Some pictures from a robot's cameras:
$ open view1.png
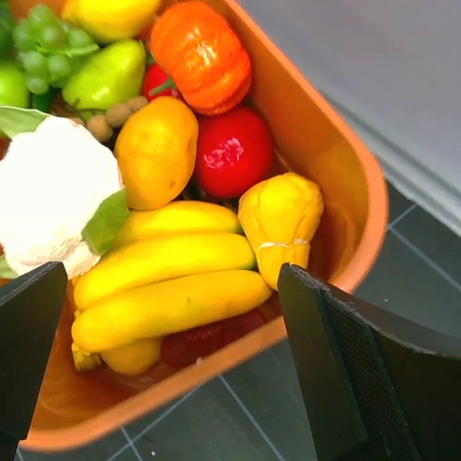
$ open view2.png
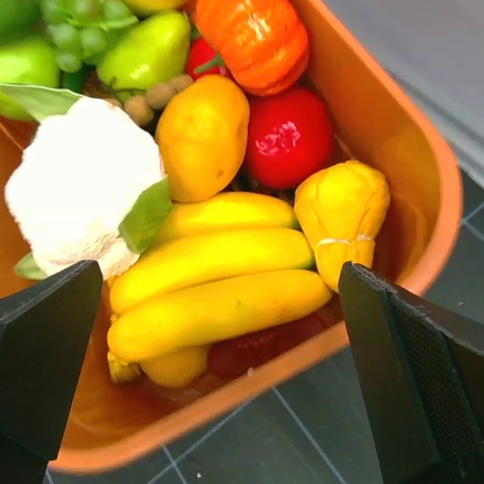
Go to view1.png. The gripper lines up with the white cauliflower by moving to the left.
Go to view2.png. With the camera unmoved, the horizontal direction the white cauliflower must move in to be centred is right.
